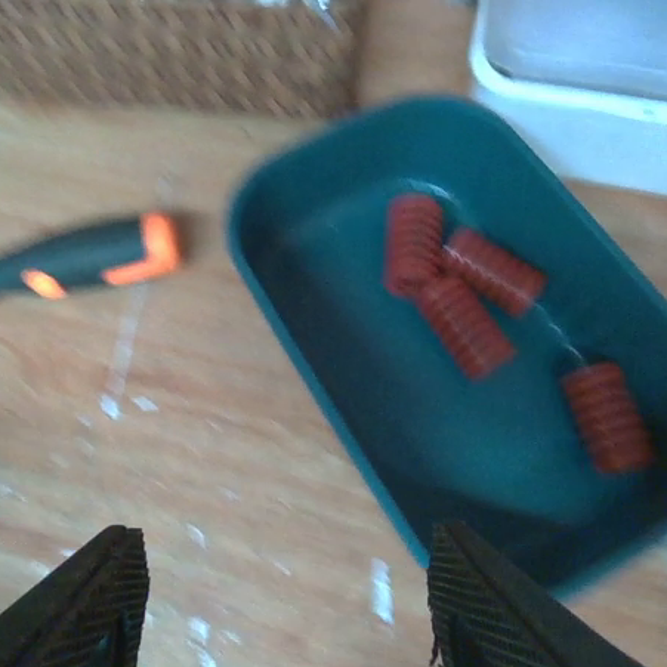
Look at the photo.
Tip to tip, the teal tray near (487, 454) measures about twenty-four centimetres.
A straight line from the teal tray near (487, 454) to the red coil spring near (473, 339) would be six centimetres long.
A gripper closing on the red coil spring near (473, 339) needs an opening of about three centimetres.
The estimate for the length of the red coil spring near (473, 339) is six centimetres.
